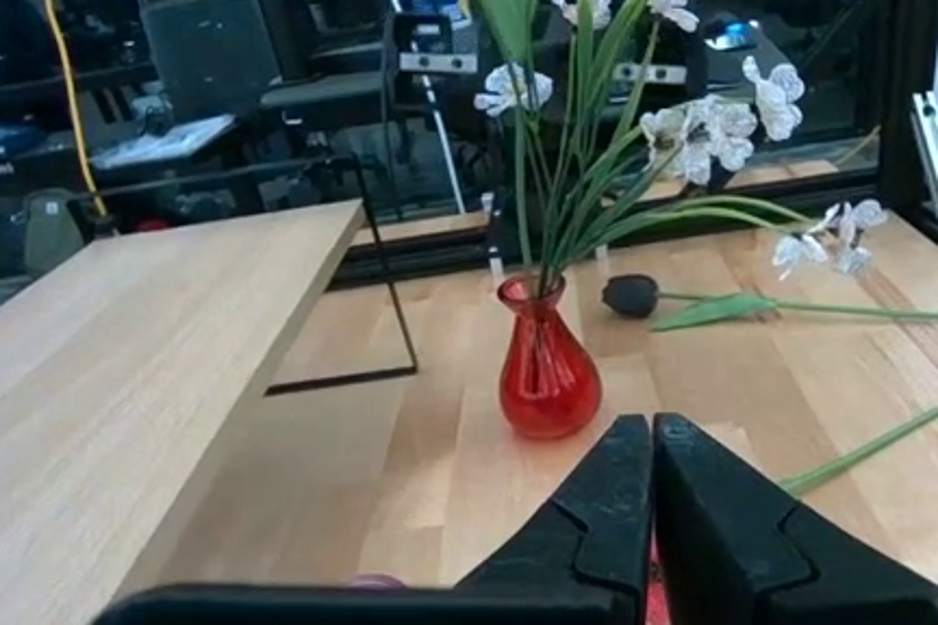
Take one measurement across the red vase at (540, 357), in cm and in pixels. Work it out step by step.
Actual size ≈ 5.5 cm
Endpoints: (503, 358), (588, 356)
Size in pixels = sqrt((588 - 503)^2 + (358 - 356)^2) = 85 px
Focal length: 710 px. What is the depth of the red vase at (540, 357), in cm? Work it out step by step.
Distance from the camera = focal length * actual size / size in pixels = 710 * 5.5 / 85 = 45.9 cm
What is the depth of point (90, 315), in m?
0.376
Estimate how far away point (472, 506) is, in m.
0.423
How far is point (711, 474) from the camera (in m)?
0.083
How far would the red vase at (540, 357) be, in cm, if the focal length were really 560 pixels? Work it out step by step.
Distance from the camera = focal length * actual size / size in pixels = 560 * 5.5 / 85 = 36.2 cm
